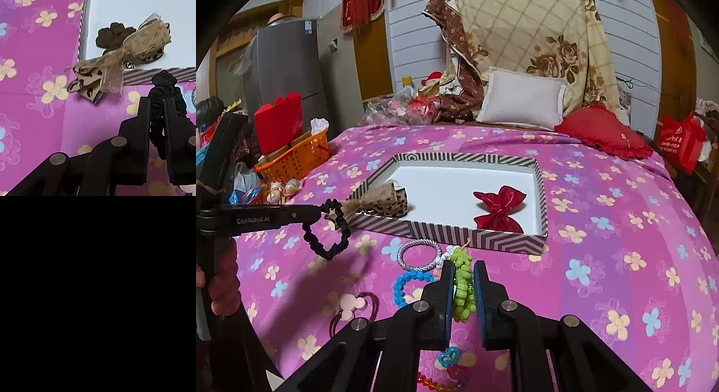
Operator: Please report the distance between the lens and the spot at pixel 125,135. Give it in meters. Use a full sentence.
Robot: Relative to the camera, the spot at pixel 125,135 sits at a depth of 0.084 metres.
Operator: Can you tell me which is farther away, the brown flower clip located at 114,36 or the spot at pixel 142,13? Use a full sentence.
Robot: Between the brown flower clip located at 114,36 and the spot at pixel 142,13, the more distant from the lens is the spot at pixel 142,13.
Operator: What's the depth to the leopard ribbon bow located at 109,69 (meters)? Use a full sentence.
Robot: The range from the camera to the leopard ribbon bow located at 109,69 is 0.193 metres.
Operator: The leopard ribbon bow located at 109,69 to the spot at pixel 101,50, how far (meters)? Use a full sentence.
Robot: The 3D distance between the leopard ribbon bow located at 109,69 and the spot at pixel 101,50 comes to 0.083 metres.
